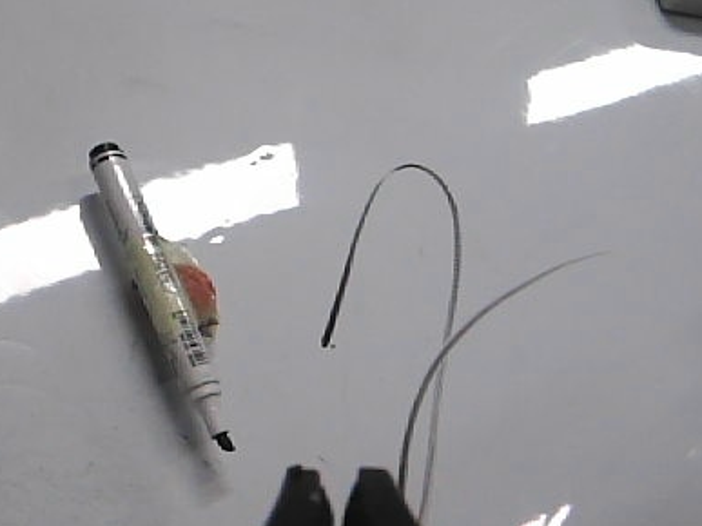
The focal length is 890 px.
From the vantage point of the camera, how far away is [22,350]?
0.328 meters

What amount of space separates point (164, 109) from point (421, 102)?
139mm

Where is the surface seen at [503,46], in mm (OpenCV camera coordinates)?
(88, -125, 521)

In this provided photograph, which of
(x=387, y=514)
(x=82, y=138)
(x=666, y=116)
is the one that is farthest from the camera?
(x=666, y=116)

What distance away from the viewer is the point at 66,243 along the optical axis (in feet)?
1.172

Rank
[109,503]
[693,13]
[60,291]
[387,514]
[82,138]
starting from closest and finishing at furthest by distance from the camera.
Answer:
[387,514]
[109,503]
[60,291]
[82,138]
[693,13]

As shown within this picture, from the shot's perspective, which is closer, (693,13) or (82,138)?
(82,138)

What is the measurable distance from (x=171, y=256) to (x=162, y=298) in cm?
2.3

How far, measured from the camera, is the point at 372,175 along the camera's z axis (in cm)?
43.5

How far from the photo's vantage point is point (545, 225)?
0.459m

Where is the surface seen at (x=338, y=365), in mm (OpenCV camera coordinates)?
(-5, 43, 373)

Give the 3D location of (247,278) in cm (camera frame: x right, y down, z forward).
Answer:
(-4.4, 0.7, 38.0)

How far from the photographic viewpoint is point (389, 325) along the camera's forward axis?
393mm

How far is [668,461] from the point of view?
41.0 cm

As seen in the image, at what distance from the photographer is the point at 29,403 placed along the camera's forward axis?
12.58 inches

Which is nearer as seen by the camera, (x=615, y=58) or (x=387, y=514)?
(x=387, y=514)

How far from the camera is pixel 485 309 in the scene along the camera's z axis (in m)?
0.417

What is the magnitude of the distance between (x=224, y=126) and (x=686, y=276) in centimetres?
25.3

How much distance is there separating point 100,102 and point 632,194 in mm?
283

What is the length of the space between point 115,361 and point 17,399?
0.124ft

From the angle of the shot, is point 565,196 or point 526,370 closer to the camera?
point 526,370

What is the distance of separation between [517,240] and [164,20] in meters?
0.204

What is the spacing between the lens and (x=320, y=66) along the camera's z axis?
460 millimetres
